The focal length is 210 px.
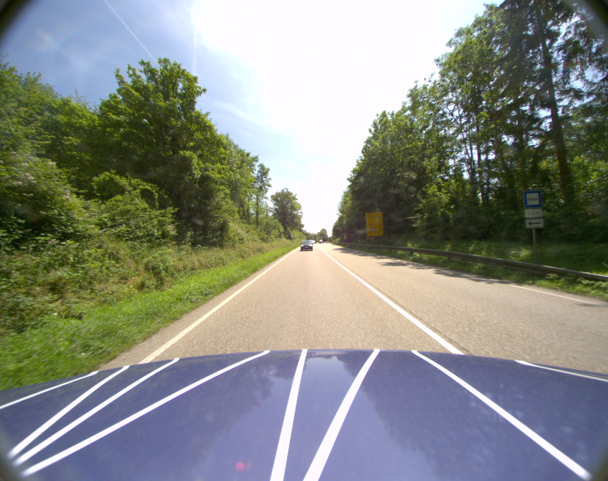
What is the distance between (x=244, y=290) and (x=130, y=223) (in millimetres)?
6592

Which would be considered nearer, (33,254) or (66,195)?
(33,254)

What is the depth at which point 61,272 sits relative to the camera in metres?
6.09

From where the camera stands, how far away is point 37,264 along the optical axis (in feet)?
15.8

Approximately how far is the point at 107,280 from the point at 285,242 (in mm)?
45736

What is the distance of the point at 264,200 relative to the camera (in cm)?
6100

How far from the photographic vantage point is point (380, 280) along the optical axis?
8.50 meters

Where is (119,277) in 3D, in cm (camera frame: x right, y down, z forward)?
(-640, 121, 738)

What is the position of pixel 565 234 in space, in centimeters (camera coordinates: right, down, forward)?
(1174, -38, 964)

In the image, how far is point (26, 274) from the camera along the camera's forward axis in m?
5.26

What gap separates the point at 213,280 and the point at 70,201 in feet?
19.2

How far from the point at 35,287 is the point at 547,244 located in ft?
61.6

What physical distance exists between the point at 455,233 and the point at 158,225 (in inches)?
777

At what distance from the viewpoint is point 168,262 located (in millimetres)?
9174

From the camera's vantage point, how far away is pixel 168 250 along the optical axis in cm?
1143

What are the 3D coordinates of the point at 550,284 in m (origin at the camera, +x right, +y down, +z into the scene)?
(7.07, 1.19, 6.16)

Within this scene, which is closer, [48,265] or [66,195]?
[48,265]

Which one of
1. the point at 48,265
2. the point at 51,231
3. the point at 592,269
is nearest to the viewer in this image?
the point at 48,265

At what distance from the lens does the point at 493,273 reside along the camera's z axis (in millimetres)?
7951

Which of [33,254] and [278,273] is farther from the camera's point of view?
[278,273]

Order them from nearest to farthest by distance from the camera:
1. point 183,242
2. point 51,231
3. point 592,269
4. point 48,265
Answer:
1. point 48,265
2. point 51,231
3. point 592,269
4. point 183,242

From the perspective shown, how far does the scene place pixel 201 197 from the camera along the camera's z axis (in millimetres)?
15479

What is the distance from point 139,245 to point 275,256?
1167 centimetres
